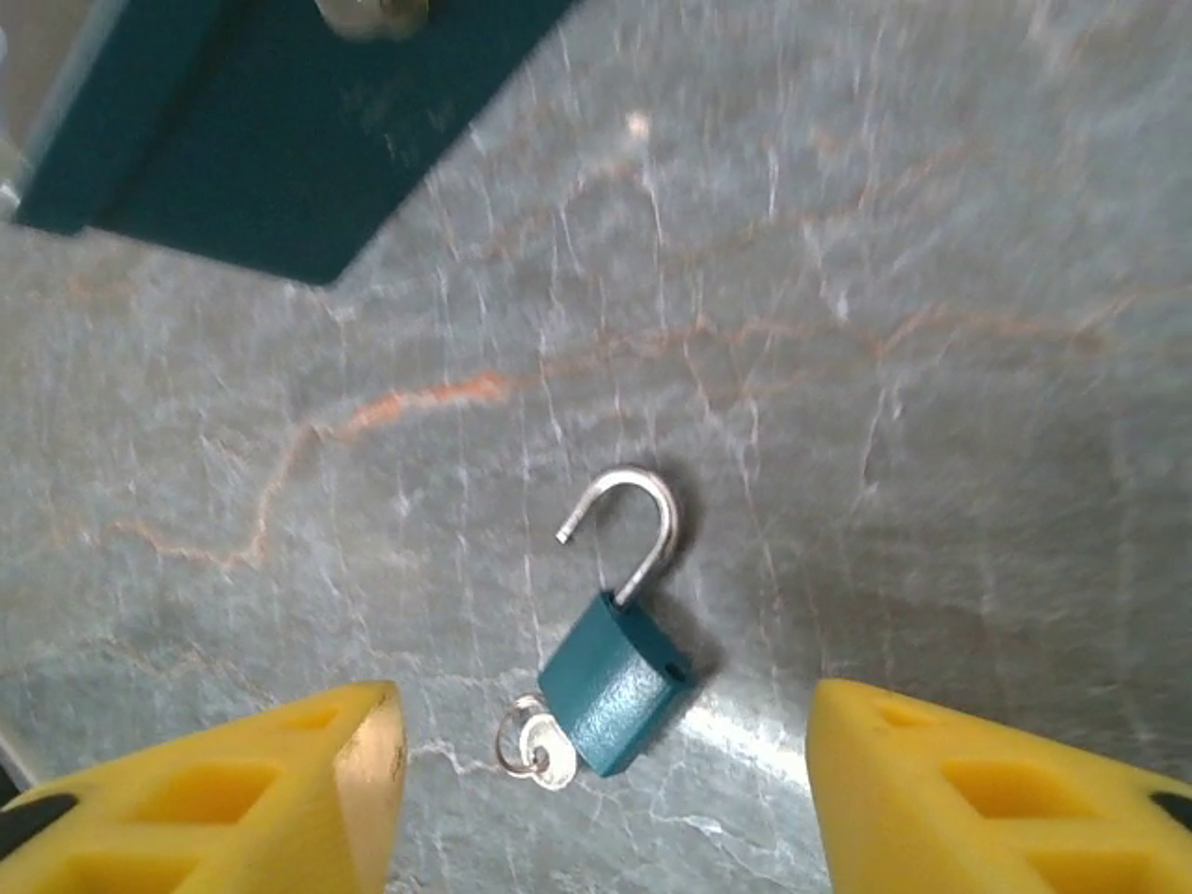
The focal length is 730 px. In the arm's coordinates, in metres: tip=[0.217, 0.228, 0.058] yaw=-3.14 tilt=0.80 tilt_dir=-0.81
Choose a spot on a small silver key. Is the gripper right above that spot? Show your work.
Small silver key: pixel (548, 751)
Going straight down, the gripper lands at: (745, 659)
Error right in the picture ≈ -0.043 m
Error up in the picture ≈ -0.023 m
Picture right, in the arm's axes = (cos(yaw), sin(yaw)) = (cos(-3.14), sin(-3.14)) = (-1.000, -0.002)
Picture up, in the arm's axes = (-sin(yaw), cos(yaw)) = (0.002, -1.000)
Move = error right * picture right + error up * picture up = -0.043 * (-1.000, -0.002) + (-0.023) * (0.002, -1.000) = (0.043, 0.023) m
Target = tip + move = (0.217, 0.228) + (0.043, 0.023) = (0.260, 0.251) m
Length of the move = sqrt(0.043^2 + 0.023^2) = 0.049 m
Lined up (within 0.02 m)? 0.049 >= 0.02, so no
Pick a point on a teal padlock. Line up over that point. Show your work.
Teal padlock: pixel (615, 690)
Going straight down, the gripper lands at: (745, 659)
Error right in the picture ≈ -0.020 m
Error up in the picture ≈ -0.006 m
Picture right, in the arm's axes = (cos(yaw), sin(yaw)) = (cos(-3.14), sin(-3.14)) = (-1.000, -0.002)
Picture up, in the arm's axes = (-sin(yaw), cos(yaw)) = (0.002, -1.000)
Move = error right * picture right + error up * picture up = -0.020 * (-1.000, -0.002) + (-0.006) * (0.002, -1.000) = (0.020, 0.006) m
Target = tip + move = (0.217, 0.228) + (0.020, 0.006) = (0.237, 0.234) m
Length of the move = sqrt(0.020^2 + 0.006^2) = 0.021 m
Already lined up (within 0.02 m)? 0.021 >= 0.02, so no
